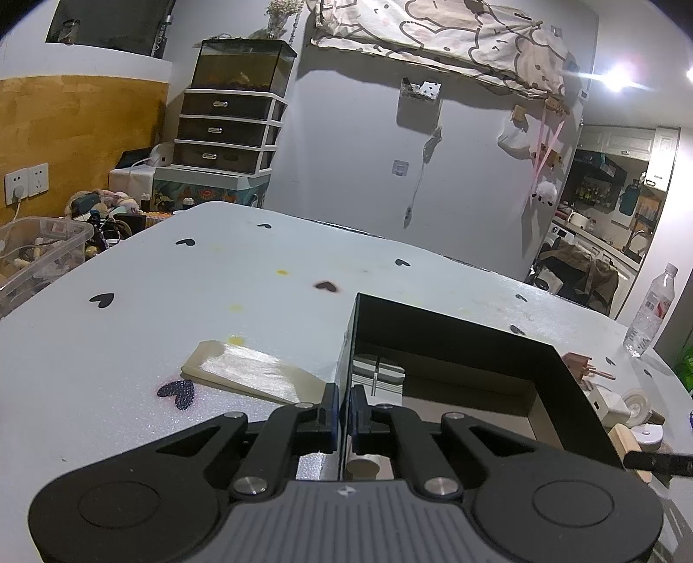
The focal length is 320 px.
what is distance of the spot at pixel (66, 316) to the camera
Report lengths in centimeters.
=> 22.4 centimeters
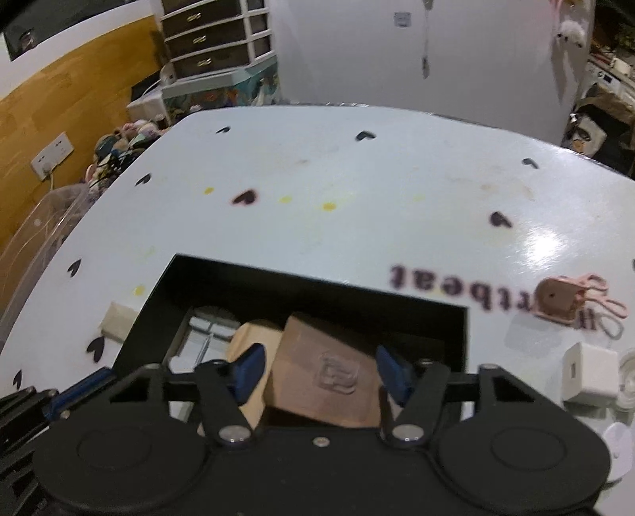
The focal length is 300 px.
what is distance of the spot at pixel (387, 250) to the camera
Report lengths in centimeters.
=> 26.3 centimeters
